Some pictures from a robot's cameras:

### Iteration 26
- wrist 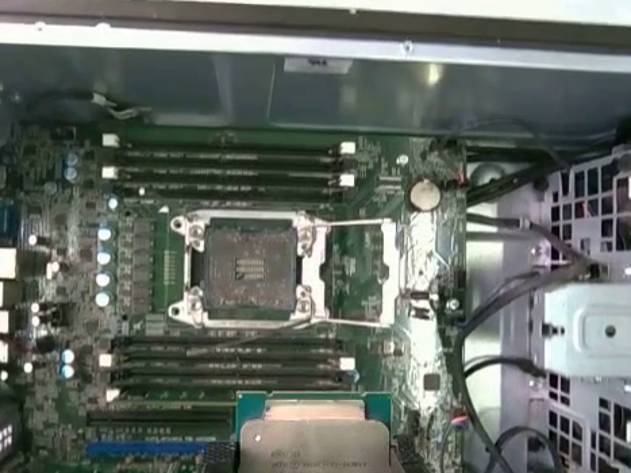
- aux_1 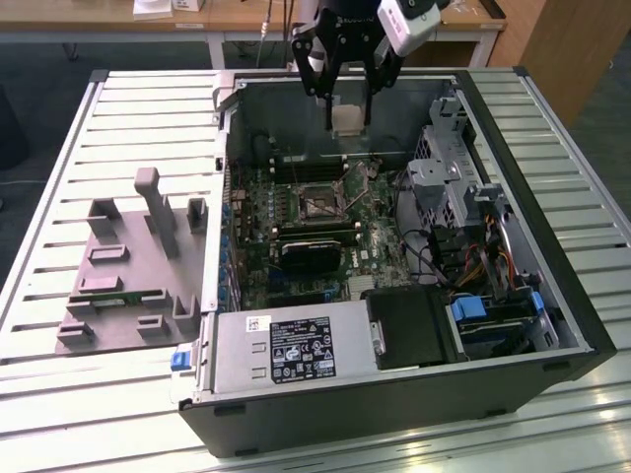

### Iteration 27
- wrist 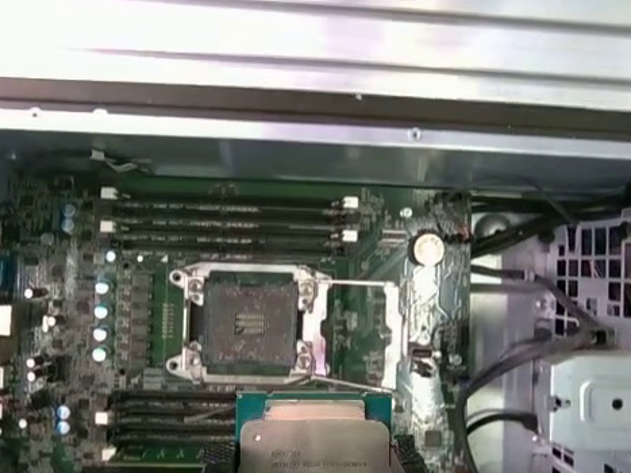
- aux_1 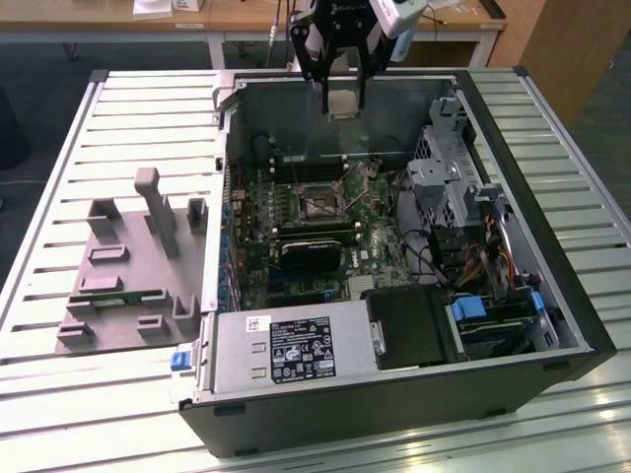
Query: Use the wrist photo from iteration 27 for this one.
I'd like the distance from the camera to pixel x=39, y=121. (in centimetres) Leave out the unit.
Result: 18.6
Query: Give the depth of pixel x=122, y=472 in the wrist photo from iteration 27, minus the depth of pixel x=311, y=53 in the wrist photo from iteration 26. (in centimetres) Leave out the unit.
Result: 11.5
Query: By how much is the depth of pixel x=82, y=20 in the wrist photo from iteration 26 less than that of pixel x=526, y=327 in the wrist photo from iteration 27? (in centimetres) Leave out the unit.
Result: 18.2
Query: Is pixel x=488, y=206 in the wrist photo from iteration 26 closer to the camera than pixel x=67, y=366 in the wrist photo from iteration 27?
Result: no
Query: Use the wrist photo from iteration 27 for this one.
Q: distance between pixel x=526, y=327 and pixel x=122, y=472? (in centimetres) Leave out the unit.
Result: 28.3
